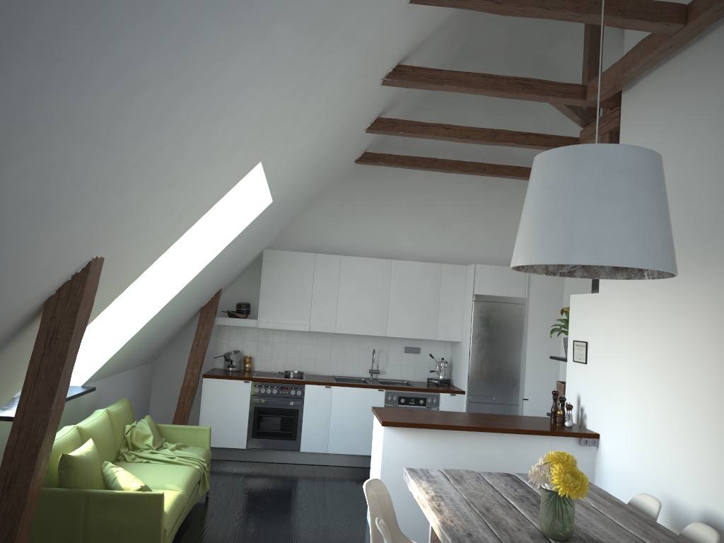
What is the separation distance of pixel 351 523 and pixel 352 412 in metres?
1.92

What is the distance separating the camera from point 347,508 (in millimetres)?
5461

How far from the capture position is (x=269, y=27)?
234cm

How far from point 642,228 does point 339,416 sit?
4.97 meters

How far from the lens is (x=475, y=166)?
7.56 m

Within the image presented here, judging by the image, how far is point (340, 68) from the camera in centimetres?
361

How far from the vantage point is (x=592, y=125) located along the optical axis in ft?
17.7

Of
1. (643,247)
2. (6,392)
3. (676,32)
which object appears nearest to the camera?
(643,247)

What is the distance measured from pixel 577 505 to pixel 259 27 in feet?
9.07

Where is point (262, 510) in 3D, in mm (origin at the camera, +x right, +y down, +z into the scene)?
(-830, 1999, 5238)

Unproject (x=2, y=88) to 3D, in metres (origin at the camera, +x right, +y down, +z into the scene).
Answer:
(-0.82, -0.41, 1.42)

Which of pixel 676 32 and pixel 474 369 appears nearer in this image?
pixel 676 32

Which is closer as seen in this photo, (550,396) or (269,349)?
(550,396)

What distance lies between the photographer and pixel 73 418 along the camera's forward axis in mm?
4934

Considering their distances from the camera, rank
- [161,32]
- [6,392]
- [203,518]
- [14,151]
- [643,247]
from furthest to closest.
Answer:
[203,518], [6,392], [643,247], [161,32], [14,151]

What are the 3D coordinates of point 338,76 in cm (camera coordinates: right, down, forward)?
(-14, -115, 371)

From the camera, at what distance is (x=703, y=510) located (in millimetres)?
3526

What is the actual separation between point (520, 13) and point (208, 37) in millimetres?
2263

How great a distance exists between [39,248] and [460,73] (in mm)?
3526

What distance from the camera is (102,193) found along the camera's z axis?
2335mm

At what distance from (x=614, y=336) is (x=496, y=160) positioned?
12.7 ft

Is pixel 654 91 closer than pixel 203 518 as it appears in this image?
Yes

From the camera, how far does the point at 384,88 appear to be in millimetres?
5193
